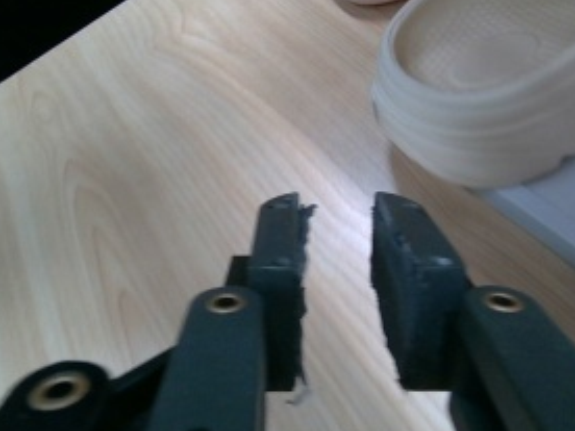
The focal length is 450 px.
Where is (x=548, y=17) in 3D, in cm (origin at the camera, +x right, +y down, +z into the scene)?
(11.2, -8.5, 18.8)

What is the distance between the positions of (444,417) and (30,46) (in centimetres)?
44.8

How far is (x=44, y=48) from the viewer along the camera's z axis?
416 millimetres

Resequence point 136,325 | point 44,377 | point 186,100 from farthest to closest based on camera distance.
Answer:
point 186,100 → point 136,325 → point 44,377

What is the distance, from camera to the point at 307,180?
233 millimetres

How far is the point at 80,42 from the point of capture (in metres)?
0.37

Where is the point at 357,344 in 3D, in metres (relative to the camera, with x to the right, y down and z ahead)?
(0.028, 0.052, 0.183)

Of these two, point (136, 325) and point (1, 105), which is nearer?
point (136, 325)

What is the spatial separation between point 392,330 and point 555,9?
17.9 centimetres

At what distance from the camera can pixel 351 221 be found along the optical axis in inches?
8.37

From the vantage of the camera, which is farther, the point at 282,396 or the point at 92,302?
the point at 92,302

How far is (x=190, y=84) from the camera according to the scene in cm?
30.1

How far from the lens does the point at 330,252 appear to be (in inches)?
8.18

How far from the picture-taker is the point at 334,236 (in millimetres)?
211

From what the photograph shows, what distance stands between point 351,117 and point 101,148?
0.16 meters

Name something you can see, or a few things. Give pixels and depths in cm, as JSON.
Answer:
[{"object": "cream clog", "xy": [548, 73], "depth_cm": 14.4}]

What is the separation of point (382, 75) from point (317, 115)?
7.2 cm

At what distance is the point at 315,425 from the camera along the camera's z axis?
0.568 ft
